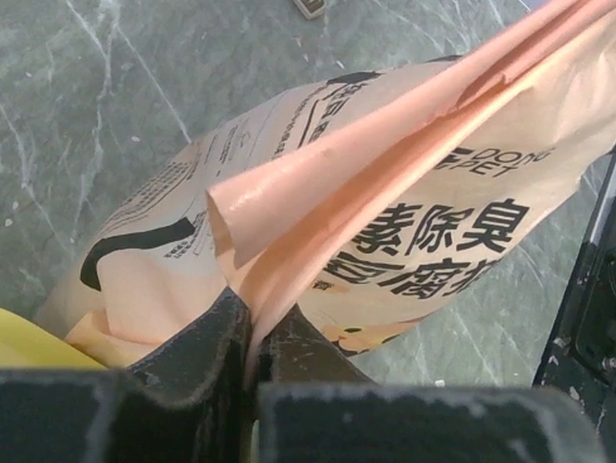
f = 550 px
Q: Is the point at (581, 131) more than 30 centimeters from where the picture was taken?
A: no
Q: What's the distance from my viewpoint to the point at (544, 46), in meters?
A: 0.112 meters
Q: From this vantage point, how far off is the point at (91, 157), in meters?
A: 0.334 meters
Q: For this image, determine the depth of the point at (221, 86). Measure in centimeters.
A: 39.2 centimeters
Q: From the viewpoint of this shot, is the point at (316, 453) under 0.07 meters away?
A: yes
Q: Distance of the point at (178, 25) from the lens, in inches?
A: 15.4 inches
